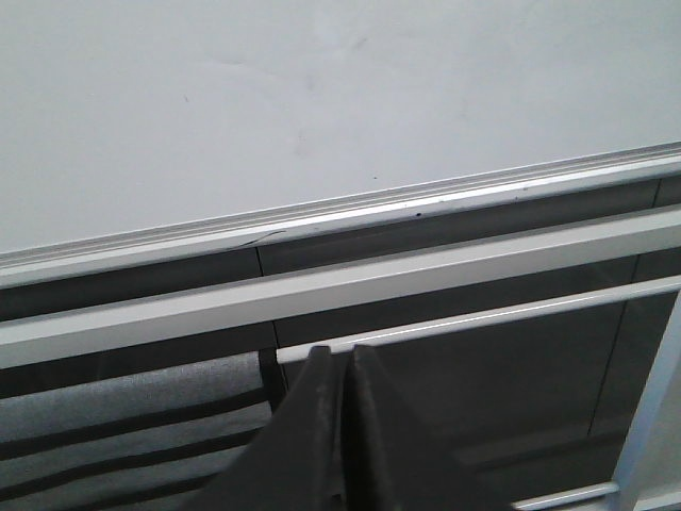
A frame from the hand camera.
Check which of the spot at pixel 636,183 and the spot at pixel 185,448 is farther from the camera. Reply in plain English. I think the spot at pixel 185,448.
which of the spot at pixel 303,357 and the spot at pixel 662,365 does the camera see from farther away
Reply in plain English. The farther one is the spot at pixel 662,365.
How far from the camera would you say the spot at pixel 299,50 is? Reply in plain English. 23.0 centimeters.
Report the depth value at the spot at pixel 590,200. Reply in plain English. The camera is 30.5 centimeters from the spot at pixel 590,200.
